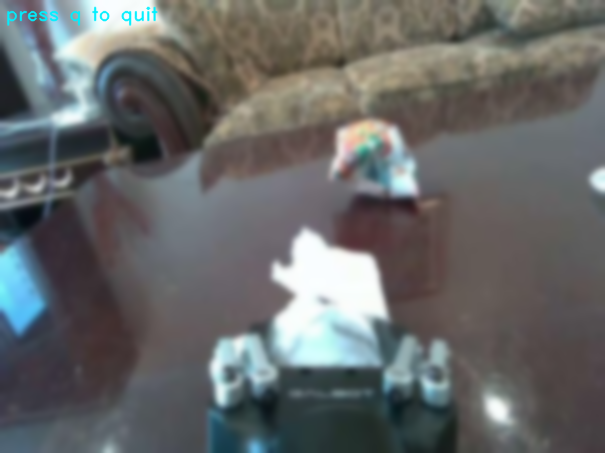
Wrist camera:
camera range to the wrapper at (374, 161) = 34.4 cm
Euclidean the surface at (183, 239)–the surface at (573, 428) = 35.7 cm
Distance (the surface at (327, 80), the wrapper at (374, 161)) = 89.4 cm
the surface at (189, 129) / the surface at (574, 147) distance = 100.9 cm
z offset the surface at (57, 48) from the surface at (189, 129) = 61.6 cm
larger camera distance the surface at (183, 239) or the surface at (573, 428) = the surface at (183, 239)
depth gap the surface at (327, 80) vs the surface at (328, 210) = 80.2 cm
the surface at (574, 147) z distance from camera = 36.2 cm
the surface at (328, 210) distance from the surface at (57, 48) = 203.7 cm
